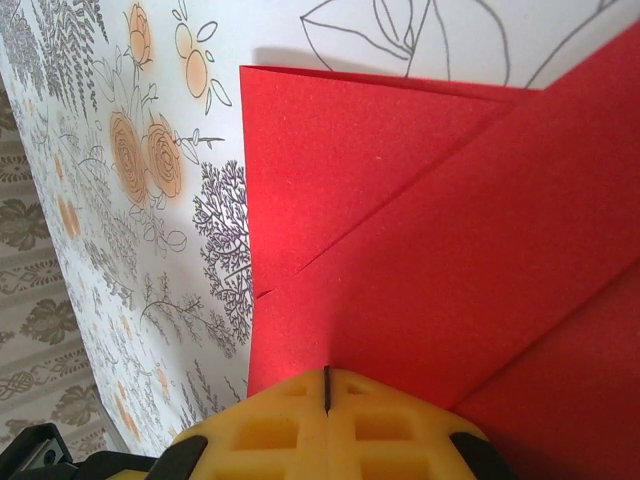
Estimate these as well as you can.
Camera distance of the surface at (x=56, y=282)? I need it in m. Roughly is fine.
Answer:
Around 0.54 metres
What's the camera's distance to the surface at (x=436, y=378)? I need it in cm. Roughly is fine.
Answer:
Around 7 centimetres
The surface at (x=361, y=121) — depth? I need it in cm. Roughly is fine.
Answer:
Around 7 centimetres
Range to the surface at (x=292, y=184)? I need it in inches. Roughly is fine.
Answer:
Around 3 inches
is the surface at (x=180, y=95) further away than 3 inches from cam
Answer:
Yes
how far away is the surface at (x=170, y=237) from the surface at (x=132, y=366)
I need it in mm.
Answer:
Around 180 millimetres
